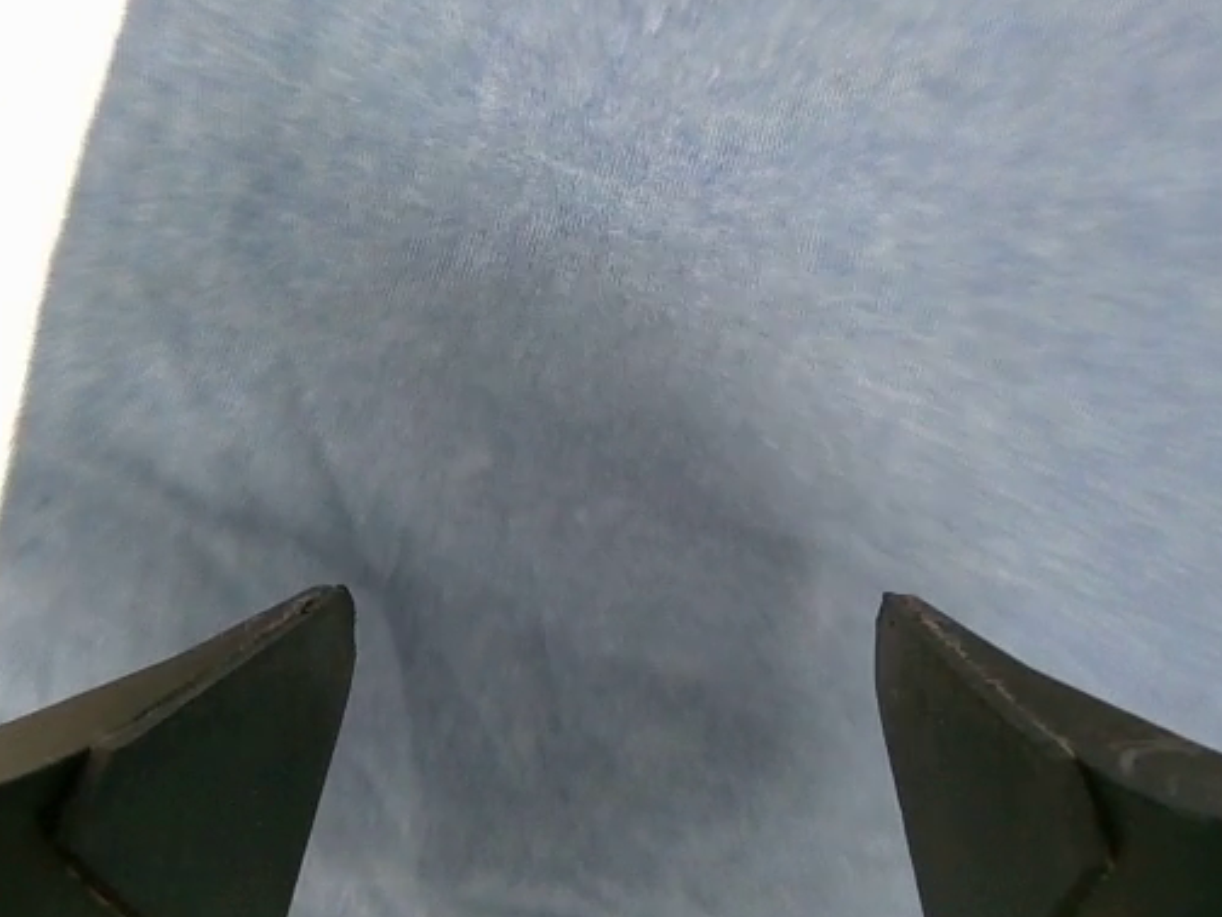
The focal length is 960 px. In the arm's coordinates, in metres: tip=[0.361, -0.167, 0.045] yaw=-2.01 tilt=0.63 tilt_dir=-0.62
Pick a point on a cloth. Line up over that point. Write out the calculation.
Cloth: at (631, 289)
Going straight down, the gripper lands at: (597, 554)
Error right in the image: about 0.006 m
Error up in the image: about 0.048 m
Image right, in the arm's axes = (cos(yaw), sin(yaw)) = (cos(-2.01), sin(-2.01)) = (-0.425, -0.905)
Image up, in the arm's axes = (-sin(yaw), cos(yaw)) = (0.905, -0.425)
Move = error right * image right + error up * image up = 0.006 * (-0.425, -0.905) + 0.048 * (0.905, -0.425) = (0.041, -0.026) m
Goal = tip + move = (0.361, -0.167) + (0.041, -0.026) = (0.402, -0.193) m
Length of the move = sqrt(0.041^2 + (-0.026)^2) = 0.049 m
Lined up already (within 0.02 m)? 0.049 >= 0.02, so no
